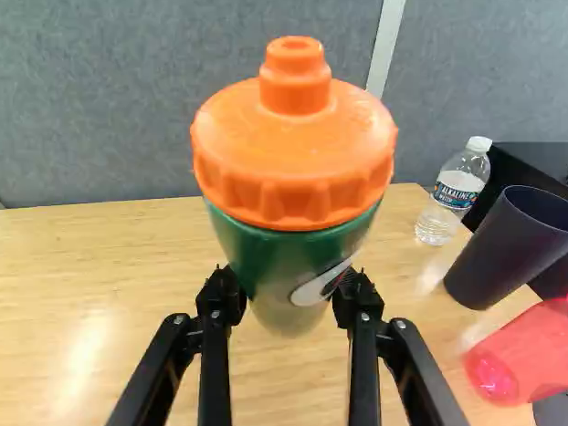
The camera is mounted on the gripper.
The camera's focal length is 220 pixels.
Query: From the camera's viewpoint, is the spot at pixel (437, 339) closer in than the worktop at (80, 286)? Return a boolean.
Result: true
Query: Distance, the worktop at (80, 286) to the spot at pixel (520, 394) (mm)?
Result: around 595 mm
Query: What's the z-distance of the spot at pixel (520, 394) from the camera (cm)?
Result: around 21.1 cm
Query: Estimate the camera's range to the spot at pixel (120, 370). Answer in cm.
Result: around 25.0 cm
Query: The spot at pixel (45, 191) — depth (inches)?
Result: around 19.6 in
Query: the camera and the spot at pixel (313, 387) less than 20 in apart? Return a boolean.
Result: true
